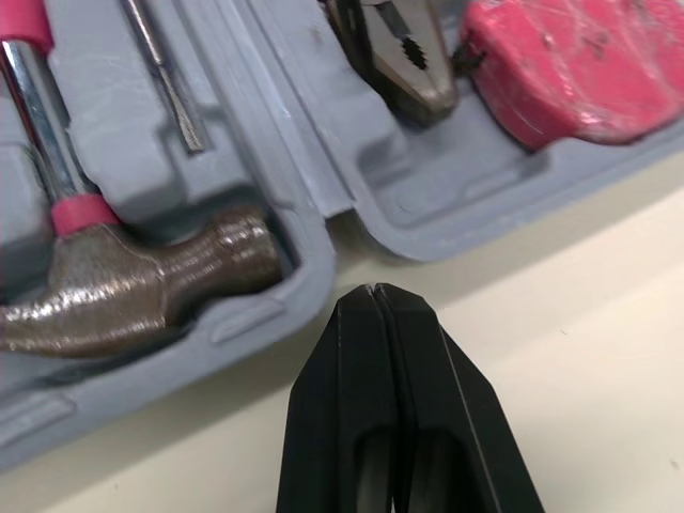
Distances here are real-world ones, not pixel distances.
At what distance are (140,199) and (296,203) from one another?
1.41 inches

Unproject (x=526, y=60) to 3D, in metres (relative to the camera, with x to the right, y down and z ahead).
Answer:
(0.046, -0.052, 0.105)

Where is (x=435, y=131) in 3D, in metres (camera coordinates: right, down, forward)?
(0.025, -0.036, 0.116)

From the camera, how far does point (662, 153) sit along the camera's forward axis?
110 millimetres

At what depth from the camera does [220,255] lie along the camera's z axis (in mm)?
91

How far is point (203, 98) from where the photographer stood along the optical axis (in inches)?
3.91

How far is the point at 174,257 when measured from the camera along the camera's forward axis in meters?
0.090

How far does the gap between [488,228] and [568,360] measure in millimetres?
42

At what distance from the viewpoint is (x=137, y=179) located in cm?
9.5

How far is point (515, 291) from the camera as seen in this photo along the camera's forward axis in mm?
110

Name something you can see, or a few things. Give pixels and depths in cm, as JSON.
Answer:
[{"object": "steel hammer", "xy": [140, 289], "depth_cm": 8.8}]

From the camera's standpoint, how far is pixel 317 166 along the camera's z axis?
3.85 inches

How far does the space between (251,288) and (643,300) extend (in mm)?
105

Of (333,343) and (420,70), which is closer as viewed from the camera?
(333,343)

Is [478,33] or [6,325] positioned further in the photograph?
[478,33]

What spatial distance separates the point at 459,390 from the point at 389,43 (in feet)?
0.288

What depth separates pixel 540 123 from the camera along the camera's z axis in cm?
10.8
